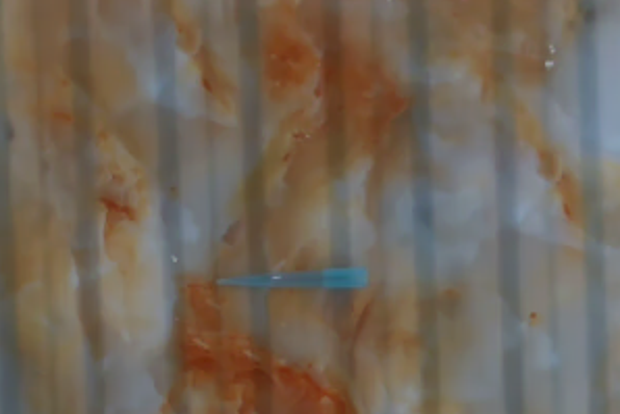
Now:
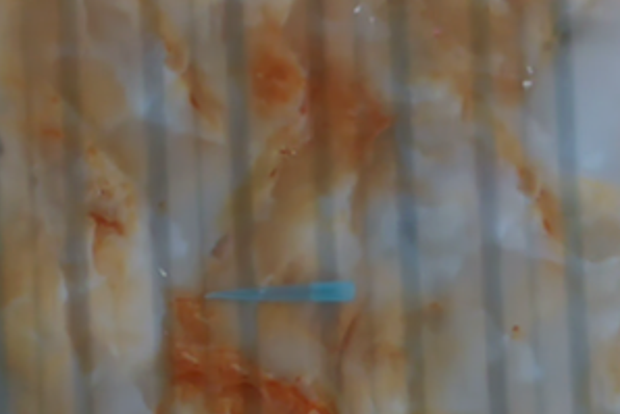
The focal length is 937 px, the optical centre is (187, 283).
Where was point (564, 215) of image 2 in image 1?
[585, 199]
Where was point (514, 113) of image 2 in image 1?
[536, 93]
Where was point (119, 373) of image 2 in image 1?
[131, 359]
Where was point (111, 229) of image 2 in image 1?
[122, 215]
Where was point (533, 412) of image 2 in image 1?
[549, 400]
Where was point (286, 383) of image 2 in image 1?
[297, 370]
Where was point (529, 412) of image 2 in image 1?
[545, 400]
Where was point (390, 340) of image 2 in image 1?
[404, 326]
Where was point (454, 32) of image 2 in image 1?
[474, 10]
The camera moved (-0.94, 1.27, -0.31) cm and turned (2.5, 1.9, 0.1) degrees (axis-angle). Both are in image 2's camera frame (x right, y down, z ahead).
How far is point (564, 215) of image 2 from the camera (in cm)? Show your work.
In image 1: (585, 199)
Lens distortion: small
With the camera's turn undone = (585, 199) rotated by (-2.5, -1.9, -0.1) degrees = (548, 240)
Shift in y = 240 − 215 = 25 px
Pixels from centre = 240 − 283 = -43 px
Depth = (focal length × move down − pixels from centre × move ahead) / shift = (937 × 1.27 − (-43) × (-0.31)) / 25 = (1189.99 − 13.33) / 25 = 1176.66 / 25 = 47.1 cm
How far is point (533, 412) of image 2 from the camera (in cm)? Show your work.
In image 1: (549, 400)
Lens distortion: small
With the camera's turn undone = (549, 400) rotated by (-2.5, -1.9, -0.1) degrees = (516, 439)
Shift in y = 439 − 412 = 27 px
Pixels from centre = 439 − 283 = 156 px
Depth = (focal length × move down − pixels from centre × move ahead) / shift = (937 × 1.27 − 156 × (-0.31)) / 27 = (1189.99 − (-48.36)) / 27 = 1238.35 / 27 = 45.9 cm
